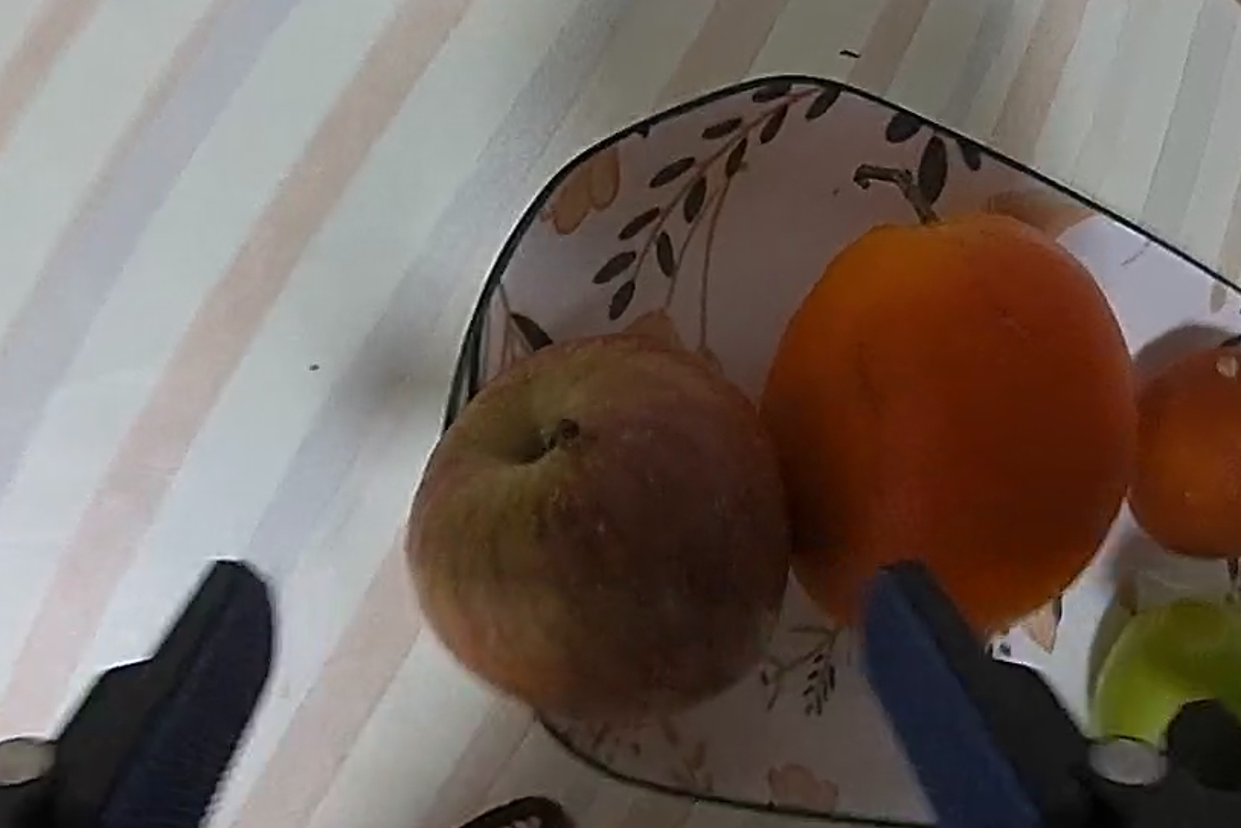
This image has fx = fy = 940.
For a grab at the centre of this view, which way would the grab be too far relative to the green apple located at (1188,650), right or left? left
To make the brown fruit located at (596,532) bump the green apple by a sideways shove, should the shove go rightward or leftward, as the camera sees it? rightward
